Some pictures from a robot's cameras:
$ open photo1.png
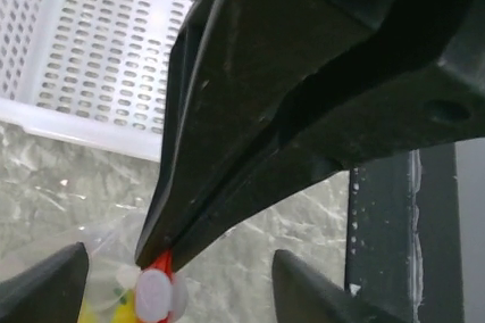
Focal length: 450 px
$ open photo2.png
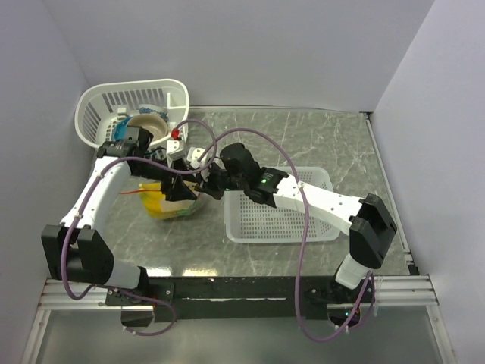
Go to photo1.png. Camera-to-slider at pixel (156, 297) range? The distance between the lens and the slider at pixel (156, 297) is 0.132 meters.
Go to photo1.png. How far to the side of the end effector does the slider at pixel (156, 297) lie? The left-right offset of the slider at pixel (156, 297) with respect to the end effector is 0.006 meters to the left.
